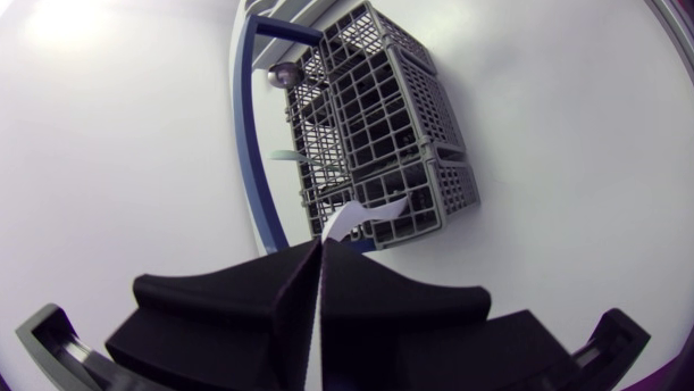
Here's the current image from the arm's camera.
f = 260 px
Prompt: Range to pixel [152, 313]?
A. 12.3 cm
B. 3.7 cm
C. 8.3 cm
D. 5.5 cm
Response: B.

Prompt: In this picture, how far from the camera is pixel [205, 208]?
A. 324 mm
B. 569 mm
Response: B.

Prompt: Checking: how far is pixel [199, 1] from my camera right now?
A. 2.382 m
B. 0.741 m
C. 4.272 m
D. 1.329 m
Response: B.

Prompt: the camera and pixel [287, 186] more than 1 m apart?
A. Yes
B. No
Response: B.

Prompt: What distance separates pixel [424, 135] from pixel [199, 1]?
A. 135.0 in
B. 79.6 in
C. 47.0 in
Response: C.

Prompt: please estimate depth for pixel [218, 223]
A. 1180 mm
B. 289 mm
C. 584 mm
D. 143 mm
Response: C.

